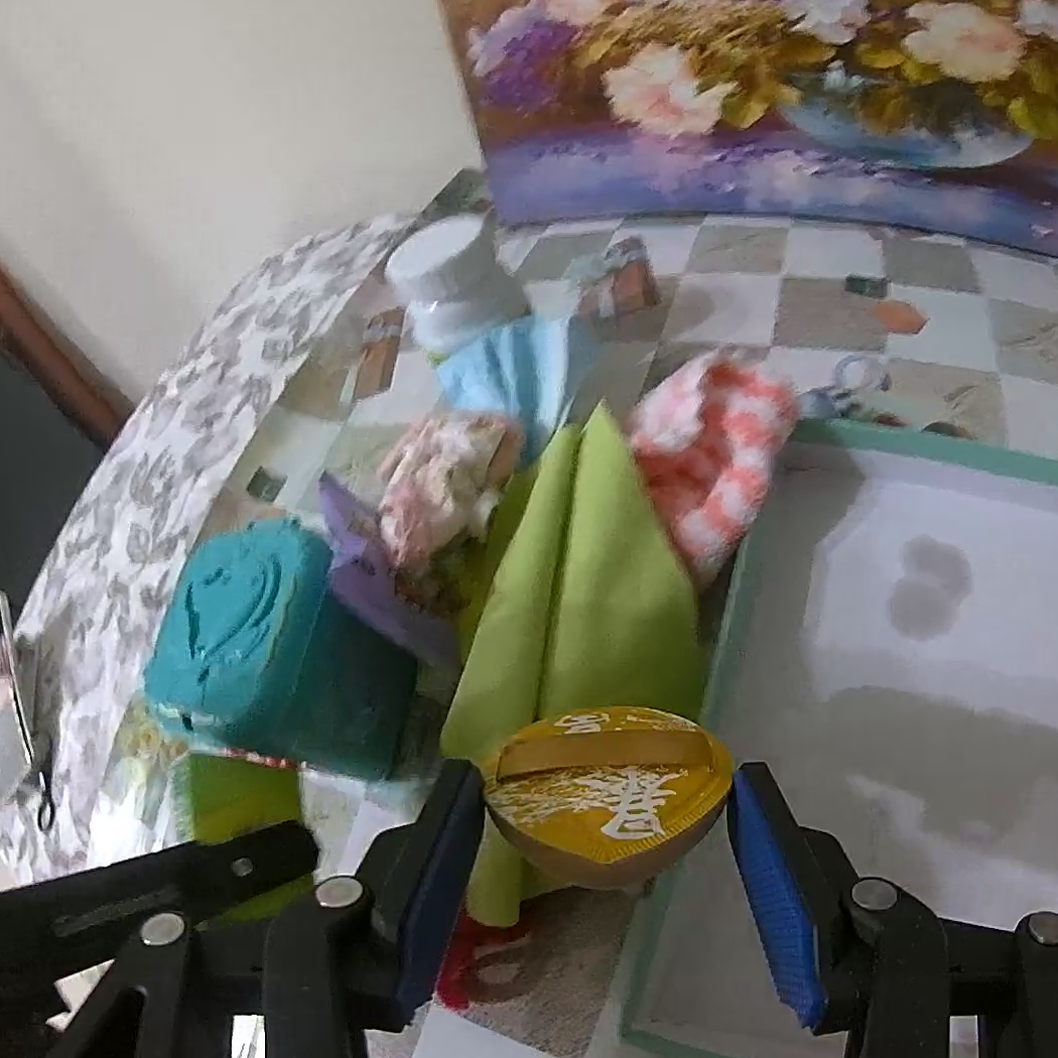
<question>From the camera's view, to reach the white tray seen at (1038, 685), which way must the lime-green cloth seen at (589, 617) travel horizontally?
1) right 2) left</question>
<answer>1</answer>
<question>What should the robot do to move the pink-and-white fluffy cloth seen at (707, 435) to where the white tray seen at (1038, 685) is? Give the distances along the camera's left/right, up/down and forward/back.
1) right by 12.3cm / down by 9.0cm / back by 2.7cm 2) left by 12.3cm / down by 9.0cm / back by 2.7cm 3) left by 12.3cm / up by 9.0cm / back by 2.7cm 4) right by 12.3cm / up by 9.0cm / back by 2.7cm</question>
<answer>1</answer>
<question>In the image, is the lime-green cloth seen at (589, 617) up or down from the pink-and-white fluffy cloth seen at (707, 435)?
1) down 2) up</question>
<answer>1</answer>
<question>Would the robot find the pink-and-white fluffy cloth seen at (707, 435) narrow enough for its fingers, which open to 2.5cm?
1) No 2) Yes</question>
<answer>1</answer>
